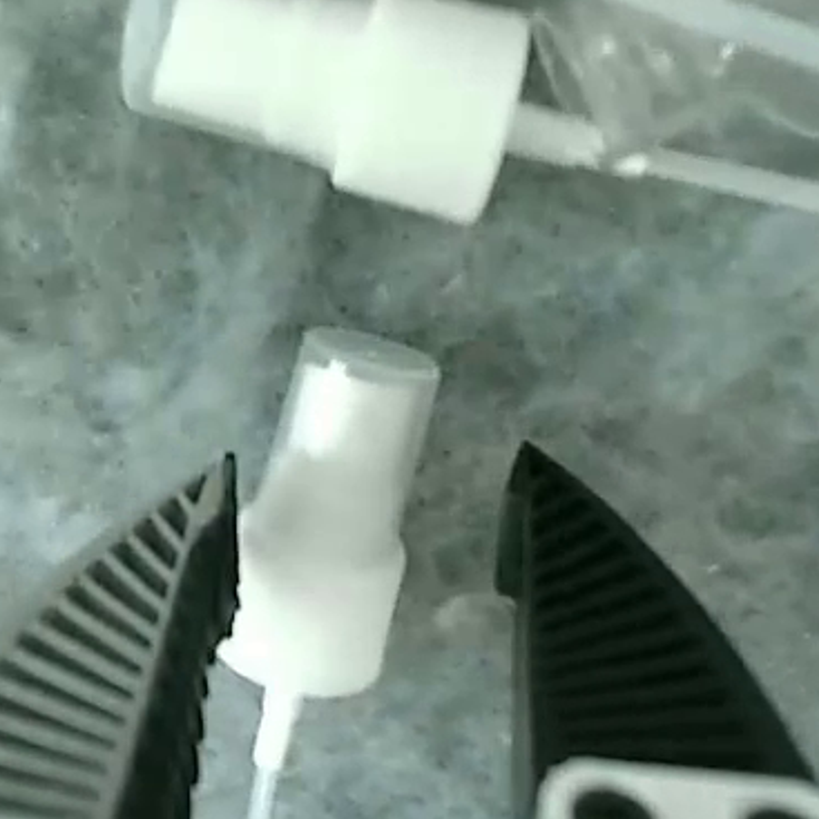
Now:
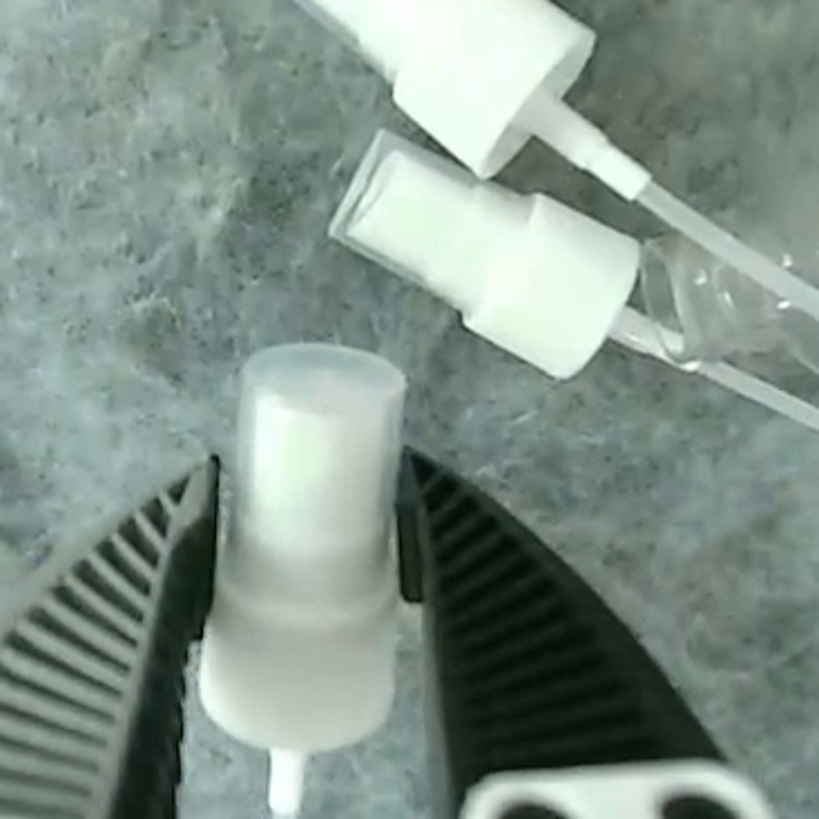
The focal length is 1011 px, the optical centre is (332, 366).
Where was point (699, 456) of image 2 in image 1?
[683, 281]
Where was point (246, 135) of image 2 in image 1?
[11, 6]
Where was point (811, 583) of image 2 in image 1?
out of view
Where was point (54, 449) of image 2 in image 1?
out of view
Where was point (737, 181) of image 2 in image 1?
out of view
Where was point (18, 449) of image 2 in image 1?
out of view
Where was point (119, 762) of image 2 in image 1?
on the gripper
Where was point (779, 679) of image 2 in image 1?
out of view
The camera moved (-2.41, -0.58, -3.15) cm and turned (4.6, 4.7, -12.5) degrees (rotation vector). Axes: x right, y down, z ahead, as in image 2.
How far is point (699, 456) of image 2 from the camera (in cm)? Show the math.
Same point in image 1: (683, 281)
Lens distortion: small
Without the rotation = (683, 281) rotated by (-4.6, -4.7, 12.5) degrees = (594, 430)
Disparity in x = 594 - 699 = -105 px
Pixels from centre = 594 - 332 = 262 px
Depth = (focal length * move right - pixels from centre * move ahead) / disparity = (1011 * (-2.41) - 262 * (-3.15)) / (-105) = (-2436.51 - (-825.3)) / (-105) = -1611.21 / (-105) = 15.3 cm
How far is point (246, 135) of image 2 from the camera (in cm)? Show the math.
Same point in image 1: (11, 6)
Lens distortion: small
Without the rotation = (11, 6) rotated by (-4.6, -4.7, 12.5) degrees = (6, 17)
Disparity in x = 6 - 246 = -240 px
Pixels from centre = 6 - 332 = -326 px
Depth = (focal length * move right - pixels from centre * move ahead) / disparity = (1011 * (-2.41) - (-326) * (-3.15)) / (-240) = (-2436.51 - 1026.9) / (-240) = -3463.41 / (-240) = 14.4 cm
